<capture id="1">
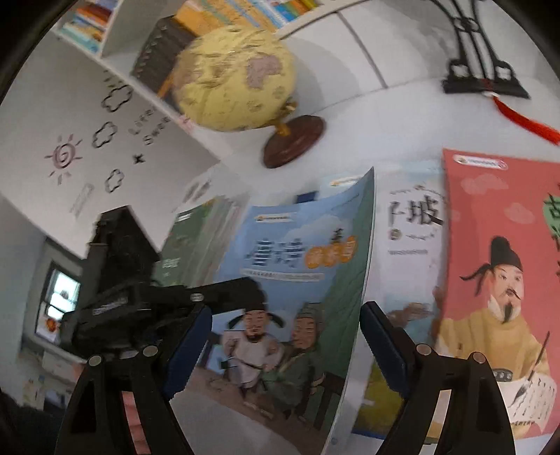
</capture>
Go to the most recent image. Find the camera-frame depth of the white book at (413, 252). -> 13.6 cm
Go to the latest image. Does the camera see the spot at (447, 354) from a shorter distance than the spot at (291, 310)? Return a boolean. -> True
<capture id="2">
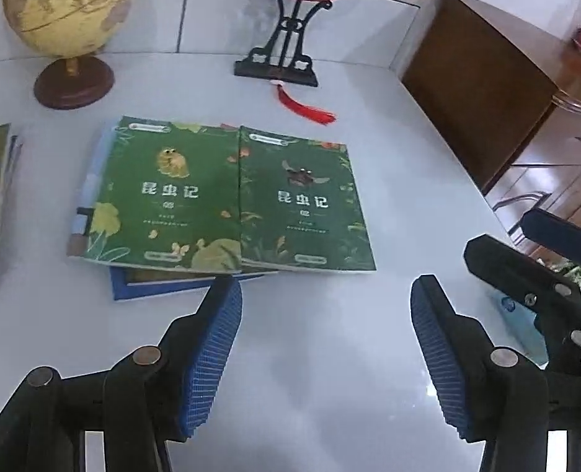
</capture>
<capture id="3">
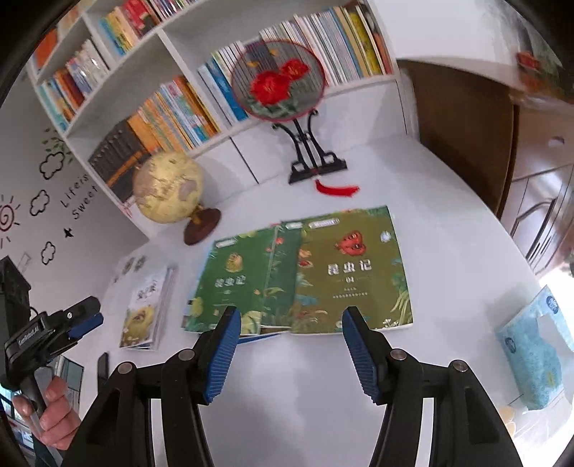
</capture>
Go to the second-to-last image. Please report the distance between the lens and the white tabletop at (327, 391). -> 35.8 cm
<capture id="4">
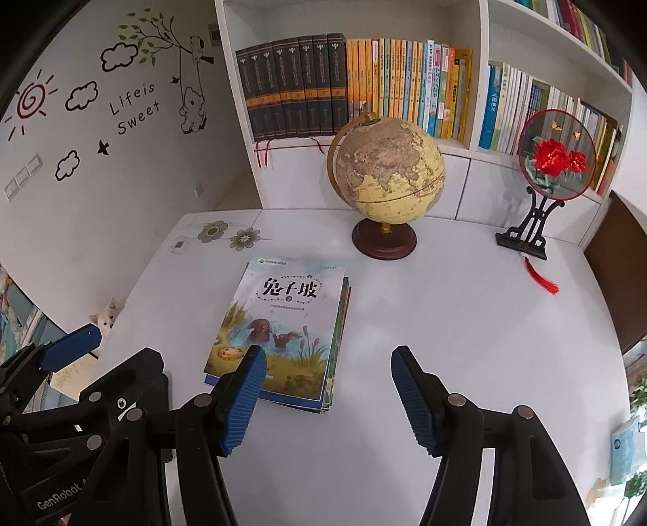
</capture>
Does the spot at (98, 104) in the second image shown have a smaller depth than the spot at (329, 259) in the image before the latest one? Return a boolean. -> False
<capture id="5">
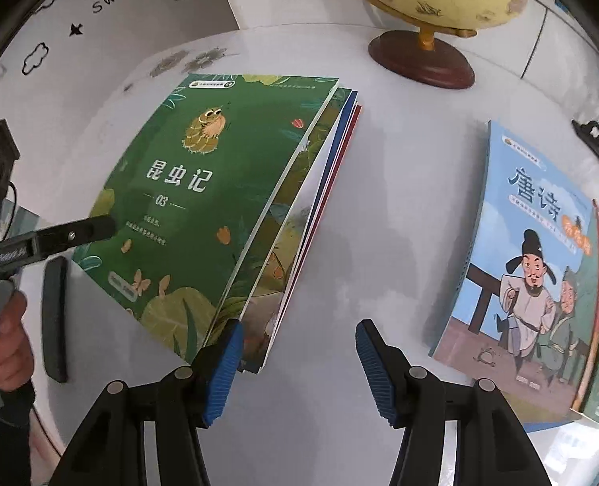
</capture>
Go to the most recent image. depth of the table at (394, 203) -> 15.8 cm
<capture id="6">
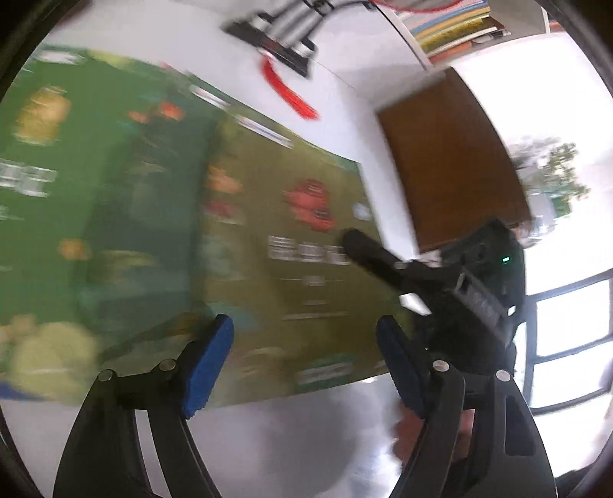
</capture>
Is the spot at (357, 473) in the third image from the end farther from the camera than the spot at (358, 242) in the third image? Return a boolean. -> False
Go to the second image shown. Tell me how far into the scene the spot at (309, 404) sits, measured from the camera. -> 34.6 cm
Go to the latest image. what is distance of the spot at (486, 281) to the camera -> 14.1 cm
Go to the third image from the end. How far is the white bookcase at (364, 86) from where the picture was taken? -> 38.2 cm
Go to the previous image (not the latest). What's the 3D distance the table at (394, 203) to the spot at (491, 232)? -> 7.2 cm
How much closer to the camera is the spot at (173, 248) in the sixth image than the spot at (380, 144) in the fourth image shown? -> 18.9 cm
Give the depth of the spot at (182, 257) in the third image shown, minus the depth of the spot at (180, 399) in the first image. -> 35.0 cm
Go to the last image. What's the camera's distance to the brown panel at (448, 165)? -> 36.8 cm
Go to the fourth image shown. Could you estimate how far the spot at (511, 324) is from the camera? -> 36.5 cm
